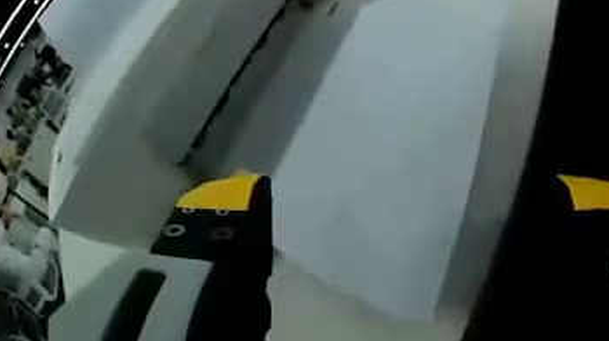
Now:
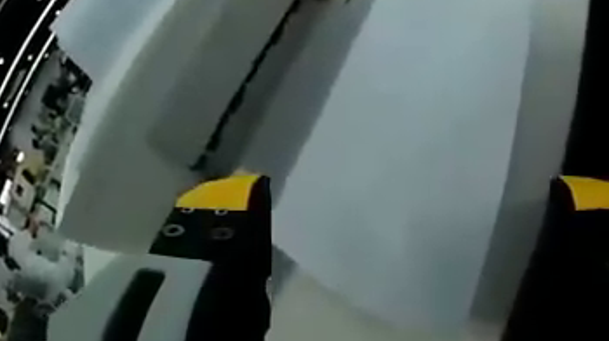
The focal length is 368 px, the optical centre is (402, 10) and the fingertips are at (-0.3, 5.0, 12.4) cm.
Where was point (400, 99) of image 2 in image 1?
[381, 108]
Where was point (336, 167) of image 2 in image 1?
[321, 168]
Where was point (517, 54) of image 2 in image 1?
[487, 73]
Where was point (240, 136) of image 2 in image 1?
[225, 136]
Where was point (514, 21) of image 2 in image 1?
[486, 42]
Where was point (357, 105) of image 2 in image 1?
[340, 111]
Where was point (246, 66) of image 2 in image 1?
[231, 71]
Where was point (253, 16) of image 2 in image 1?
[241, 24]
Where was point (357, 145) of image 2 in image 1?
[341, 148]
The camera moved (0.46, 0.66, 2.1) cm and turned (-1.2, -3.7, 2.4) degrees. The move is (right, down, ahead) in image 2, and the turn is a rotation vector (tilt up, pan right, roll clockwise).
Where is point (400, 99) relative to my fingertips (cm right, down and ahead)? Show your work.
In image 1: (381, 108)
Lens distortion: small
Corrected for the turn = (381, 108) rotated by (1.2, 3.7, -2.4) degrees = (409, 100)
Parallax in x = 409 - 400 = 9 px, too small to triangulate
Estimated depth: about 19.5 cm
Right of the camera = (x - centre x) * depth / focal length = (400 - 402) * 19.5 / 368 = -0.1 cm
Down from the camera = (y - centre y) * depth / focal length = (99 - 10) * 19.5 / 368 = 4.7 cm
Offset = (right, down, depth) - fingertips = (-0.1, 4.7, 19.5) - (-0.3, 5.0, 12.4) = (0.2, -0.3, 7.1) cm
Between the fingers? no
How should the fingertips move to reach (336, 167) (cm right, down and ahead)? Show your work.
In image 1: (321, 168)
Lens distortion: too large to triangulate
Estimated depth: about 19.0 cm
Right of the camera: about -3.7 cm
Down from the camera: about 8.8 cm
Offset = (right, down, depth) - fingertips = (-3.7, 8.8, 19.0) - (-0.3, 5.0, 12.4) = (-3.4, 3.8, 6.6) cm
Between the fingers? no
